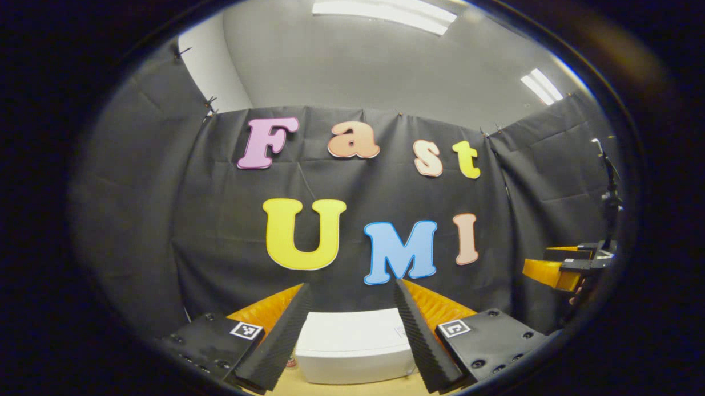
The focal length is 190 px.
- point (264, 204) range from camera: 705mm
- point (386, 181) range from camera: 841mm
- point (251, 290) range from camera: 564mm
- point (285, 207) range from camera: 718mm
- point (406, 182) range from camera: 857mm
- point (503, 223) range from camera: 838mm
